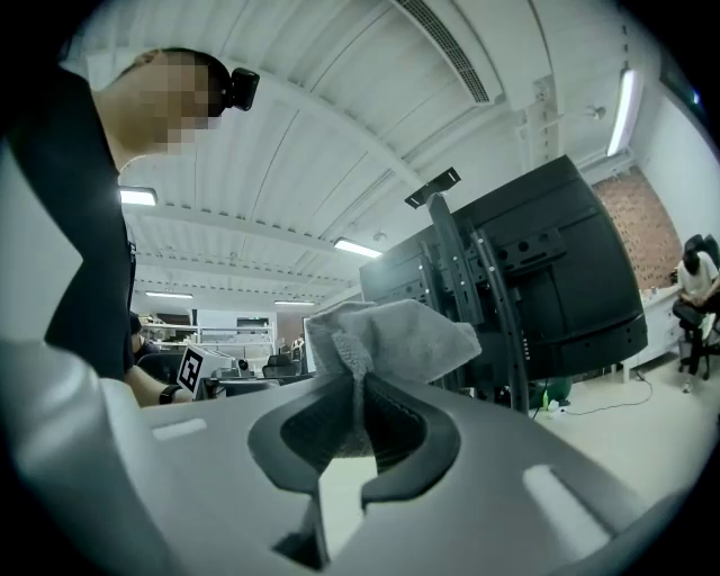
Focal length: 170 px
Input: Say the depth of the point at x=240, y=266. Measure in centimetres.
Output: 302.2 cm
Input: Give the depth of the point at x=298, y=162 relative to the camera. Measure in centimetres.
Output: 140.5 cm
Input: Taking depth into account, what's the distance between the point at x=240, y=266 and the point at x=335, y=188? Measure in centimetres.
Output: 258.7 cm
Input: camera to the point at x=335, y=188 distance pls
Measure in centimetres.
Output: 180.9 cm
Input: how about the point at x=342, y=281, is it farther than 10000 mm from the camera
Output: no
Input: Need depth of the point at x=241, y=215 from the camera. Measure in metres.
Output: 1.871 m
